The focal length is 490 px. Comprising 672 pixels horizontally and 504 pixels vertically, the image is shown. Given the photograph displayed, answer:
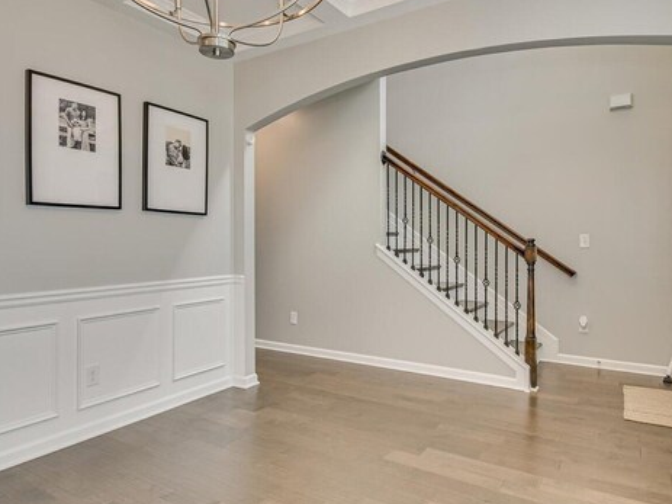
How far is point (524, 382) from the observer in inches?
148

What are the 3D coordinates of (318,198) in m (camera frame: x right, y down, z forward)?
(-0.17, -0.53, 4.86)

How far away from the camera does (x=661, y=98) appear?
405 cm

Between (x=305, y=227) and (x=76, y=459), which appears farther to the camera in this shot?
(x=305, y=227)

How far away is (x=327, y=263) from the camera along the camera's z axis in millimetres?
4792

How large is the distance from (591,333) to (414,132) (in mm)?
2650

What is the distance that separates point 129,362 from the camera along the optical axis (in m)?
3.21

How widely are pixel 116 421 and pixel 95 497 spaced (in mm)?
866

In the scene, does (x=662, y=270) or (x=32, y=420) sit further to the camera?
(x=662, y=270)

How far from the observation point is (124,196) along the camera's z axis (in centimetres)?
312

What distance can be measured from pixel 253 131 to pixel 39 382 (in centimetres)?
224

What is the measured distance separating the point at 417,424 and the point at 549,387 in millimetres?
1353

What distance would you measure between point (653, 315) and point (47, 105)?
4.70 metres

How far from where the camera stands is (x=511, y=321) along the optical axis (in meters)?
4.59

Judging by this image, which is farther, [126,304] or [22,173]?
[126,304]

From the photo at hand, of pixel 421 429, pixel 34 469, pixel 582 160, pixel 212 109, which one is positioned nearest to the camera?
pixel 34 469

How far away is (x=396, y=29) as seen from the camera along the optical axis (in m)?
3.08

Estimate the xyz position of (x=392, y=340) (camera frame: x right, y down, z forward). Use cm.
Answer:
(51, 79, 441)

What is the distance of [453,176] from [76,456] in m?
3.99

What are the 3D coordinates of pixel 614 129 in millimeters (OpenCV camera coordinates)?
(2444, -1069, 4255)

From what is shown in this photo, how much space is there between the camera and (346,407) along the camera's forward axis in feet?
11.3

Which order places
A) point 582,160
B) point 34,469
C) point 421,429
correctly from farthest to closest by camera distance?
1. point 582,160
2. point 421,429
3. point 34,469

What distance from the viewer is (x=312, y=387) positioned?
3.91 metres
